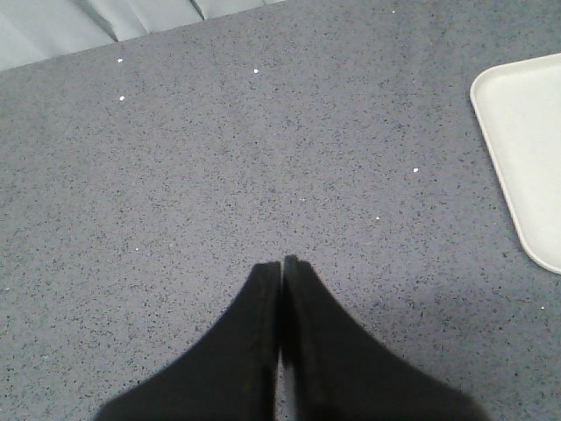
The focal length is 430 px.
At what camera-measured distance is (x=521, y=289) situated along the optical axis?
1.131ft

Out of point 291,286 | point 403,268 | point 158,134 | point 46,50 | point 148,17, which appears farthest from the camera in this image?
point 46,50

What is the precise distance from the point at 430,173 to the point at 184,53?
0.38 metres

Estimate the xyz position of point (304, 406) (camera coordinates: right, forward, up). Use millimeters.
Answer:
(4, 70, -35)

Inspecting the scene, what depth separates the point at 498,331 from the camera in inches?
13.19

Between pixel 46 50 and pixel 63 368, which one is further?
pixel 46 50

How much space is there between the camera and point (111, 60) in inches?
24.85

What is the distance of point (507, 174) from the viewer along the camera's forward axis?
0.39 meters

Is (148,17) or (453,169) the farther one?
(148,17)

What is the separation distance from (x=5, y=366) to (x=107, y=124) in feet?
0.98

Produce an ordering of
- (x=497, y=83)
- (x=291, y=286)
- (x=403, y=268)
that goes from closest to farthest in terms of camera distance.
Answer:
(x=291, y=286)
(x=403, y=268)
(x=497, y=83)

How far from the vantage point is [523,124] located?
41.1 cm

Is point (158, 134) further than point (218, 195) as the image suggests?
Yes

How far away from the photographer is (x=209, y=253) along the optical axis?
434 millimetres

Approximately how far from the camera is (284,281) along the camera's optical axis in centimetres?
11.5

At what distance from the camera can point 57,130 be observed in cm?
58.6

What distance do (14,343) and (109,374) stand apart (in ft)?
0.40

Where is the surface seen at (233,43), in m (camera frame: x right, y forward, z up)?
(-0.064, 0.581, 0.199)

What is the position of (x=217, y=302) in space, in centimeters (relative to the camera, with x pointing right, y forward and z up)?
(-6.0, 40.6, -10.5)

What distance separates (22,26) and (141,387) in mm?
711

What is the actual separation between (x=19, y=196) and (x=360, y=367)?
584mm

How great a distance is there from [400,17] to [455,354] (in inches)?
15.28

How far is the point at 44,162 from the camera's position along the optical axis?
22.11 inches
